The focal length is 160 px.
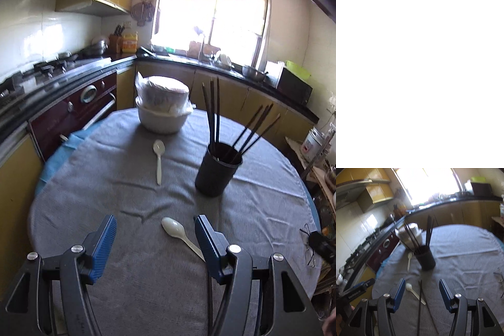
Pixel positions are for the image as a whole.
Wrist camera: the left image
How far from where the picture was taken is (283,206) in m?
0.369

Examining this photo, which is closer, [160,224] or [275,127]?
[160,224]

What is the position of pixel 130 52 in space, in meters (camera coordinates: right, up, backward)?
(-0.328, 1.118, -1.207)

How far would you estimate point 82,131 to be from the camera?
17.53 inches

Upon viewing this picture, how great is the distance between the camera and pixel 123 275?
205 mm

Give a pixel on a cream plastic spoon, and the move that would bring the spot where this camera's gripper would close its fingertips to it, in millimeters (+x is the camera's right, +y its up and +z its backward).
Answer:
(178, 234), offset (32, -77, -140)

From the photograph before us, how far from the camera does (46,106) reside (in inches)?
11.81

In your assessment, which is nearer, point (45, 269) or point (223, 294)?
point (45, 269)

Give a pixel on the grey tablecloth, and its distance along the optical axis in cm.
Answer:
[129, 199], 31.2 cm

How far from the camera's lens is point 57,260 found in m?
0.059

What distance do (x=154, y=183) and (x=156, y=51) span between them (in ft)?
5.154

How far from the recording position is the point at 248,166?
465 mm

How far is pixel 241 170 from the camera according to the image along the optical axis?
1.446ft

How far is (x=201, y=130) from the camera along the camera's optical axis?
565 millimetres

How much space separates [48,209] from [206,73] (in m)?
1.176

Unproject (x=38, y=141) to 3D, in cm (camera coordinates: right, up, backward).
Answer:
(-32.9, 7.4, -30.4)

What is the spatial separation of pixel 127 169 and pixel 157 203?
0.114m

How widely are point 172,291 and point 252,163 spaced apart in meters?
0.444

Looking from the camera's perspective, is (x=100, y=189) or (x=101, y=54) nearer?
(x=100, y=189)
